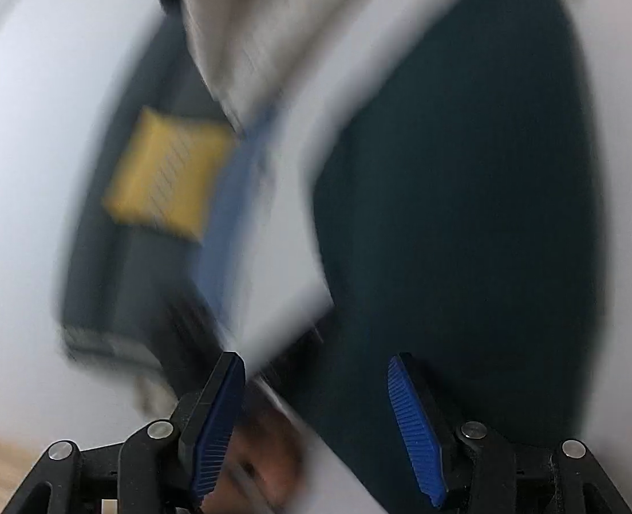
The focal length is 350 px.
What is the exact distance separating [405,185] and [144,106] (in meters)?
1.515

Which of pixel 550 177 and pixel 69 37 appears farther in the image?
pixel 69 37

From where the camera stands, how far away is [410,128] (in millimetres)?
181

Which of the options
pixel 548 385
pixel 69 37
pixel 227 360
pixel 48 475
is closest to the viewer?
pixel 48 475

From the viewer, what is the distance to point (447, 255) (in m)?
0.140

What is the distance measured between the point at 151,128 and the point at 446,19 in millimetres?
1364

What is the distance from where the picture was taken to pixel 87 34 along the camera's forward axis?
122.9 cm

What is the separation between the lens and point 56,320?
1253 millimetres

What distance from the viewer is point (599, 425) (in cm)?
6.6

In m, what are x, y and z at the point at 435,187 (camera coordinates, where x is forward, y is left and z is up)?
(0.154, -0.054, 0.032)

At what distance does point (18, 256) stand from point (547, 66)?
179.7 cm

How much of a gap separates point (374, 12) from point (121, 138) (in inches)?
54.57

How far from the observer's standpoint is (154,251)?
1.316 metres

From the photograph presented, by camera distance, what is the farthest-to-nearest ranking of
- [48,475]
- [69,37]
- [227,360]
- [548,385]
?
1. [69,37]
2. [227,360]
3. [548,385]
4. [48,475]

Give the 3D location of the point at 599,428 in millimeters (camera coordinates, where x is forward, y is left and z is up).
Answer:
(65, -77, -45)

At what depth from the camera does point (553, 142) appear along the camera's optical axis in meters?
0.100

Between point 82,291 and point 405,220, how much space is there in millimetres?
1526

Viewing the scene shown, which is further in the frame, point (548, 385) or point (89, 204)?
point (89, 204)

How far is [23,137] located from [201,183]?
3.293 feet

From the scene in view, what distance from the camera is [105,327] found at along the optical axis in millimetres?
1309

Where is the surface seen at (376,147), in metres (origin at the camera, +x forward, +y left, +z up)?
(0.211, -0.037, 0.068)

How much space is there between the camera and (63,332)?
126.4 centimetres

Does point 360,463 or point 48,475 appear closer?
point 48,475
